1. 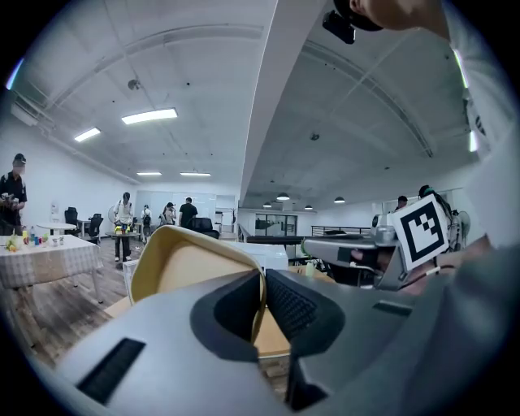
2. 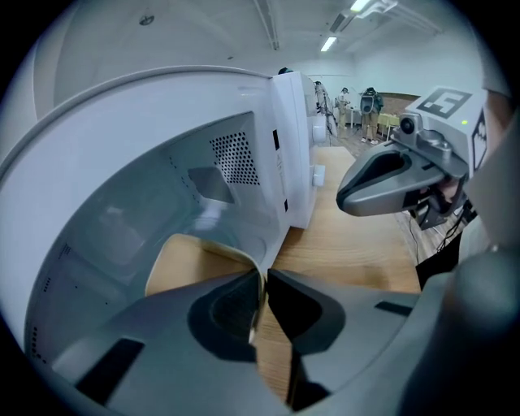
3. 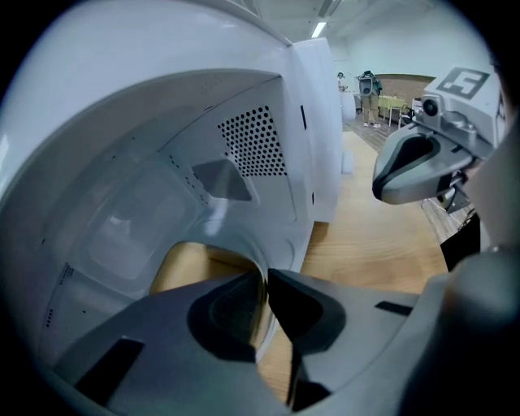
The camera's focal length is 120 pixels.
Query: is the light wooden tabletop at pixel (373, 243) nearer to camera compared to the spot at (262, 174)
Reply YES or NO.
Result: NO
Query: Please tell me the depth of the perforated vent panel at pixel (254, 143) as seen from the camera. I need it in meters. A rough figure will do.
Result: 0.1 m
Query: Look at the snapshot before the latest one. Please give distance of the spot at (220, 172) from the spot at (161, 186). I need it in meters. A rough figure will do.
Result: 0.2 m
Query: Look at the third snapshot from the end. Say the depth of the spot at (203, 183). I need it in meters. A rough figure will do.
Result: 5.2 m
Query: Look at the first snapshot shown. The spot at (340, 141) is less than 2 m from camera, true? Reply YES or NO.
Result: NO
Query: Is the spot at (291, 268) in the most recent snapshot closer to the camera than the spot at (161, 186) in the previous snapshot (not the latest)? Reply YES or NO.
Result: YES
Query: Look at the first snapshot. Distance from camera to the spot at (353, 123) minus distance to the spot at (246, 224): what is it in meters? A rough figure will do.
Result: -3.6 m
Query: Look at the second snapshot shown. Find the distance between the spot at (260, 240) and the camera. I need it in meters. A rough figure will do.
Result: 0.2 m
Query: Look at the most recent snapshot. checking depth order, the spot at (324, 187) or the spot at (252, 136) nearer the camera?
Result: the spot at (252, 136)
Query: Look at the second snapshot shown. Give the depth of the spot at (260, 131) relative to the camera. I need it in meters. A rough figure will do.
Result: 0.1 m
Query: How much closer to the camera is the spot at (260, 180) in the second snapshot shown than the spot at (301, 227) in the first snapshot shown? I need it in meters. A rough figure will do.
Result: 5.6 m
